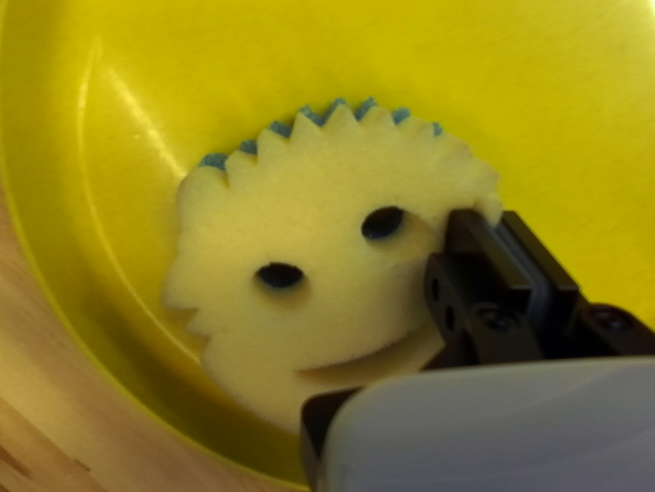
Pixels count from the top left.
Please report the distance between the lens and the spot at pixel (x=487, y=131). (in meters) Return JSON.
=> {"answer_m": 0.188}
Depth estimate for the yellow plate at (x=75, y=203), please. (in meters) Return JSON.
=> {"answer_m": 0.184}
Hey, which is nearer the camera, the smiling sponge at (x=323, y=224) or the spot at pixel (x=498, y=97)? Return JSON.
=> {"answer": "smiling sponge at (x=323, y=224)"}
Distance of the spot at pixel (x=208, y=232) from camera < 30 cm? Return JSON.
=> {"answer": true}
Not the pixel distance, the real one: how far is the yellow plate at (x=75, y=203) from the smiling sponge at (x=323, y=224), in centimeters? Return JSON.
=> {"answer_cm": 9.1}
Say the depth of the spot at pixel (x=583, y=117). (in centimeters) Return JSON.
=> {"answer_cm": 18.8}
